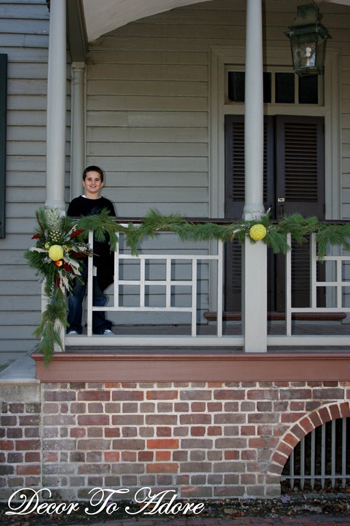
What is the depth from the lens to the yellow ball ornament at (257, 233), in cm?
395.6
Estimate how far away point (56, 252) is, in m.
3.794
